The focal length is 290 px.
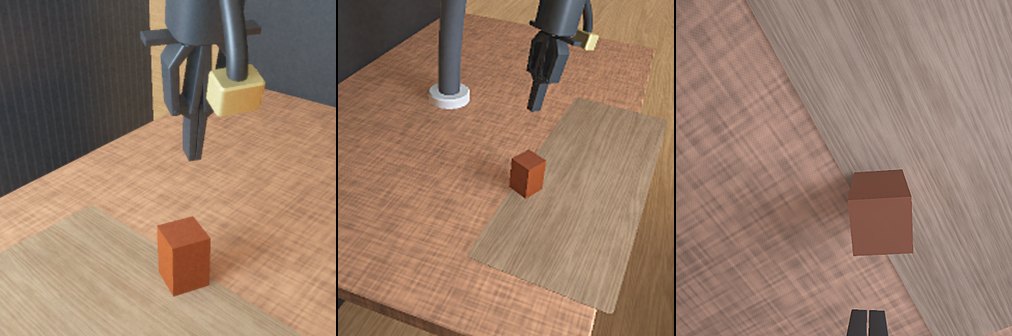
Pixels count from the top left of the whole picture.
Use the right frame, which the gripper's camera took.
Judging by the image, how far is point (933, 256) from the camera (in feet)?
0.820

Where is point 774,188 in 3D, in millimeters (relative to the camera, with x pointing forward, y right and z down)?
(249, -58, 18)

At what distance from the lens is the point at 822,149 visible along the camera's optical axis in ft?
0.771

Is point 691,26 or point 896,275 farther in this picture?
point 896,275

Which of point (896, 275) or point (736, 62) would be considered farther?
point (896, 275)

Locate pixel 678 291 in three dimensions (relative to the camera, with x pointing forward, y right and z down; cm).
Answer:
(28.9, -15.8, 11.9)

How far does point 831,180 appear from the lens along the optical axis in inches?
9.50

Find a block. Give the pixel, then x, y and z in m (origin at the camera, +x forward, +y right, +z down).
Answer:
(880, 214), at (0.179, 0.024, 0.029)

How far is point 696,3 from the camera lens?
215mm

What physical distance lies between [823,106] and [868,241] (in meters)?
0.108

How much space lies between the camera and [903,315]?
10.70 inches

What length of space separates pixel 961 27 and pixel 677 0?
20.4cm

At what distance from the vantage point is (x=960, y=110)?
0.214m

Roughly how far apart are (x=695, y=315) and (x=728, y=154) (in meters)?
0.173

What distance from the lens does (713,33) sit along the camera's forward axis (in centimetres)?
21.9

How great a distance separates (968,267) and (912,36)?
20.0cm

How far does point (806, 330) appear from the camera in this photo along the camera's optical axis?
28.8 cm
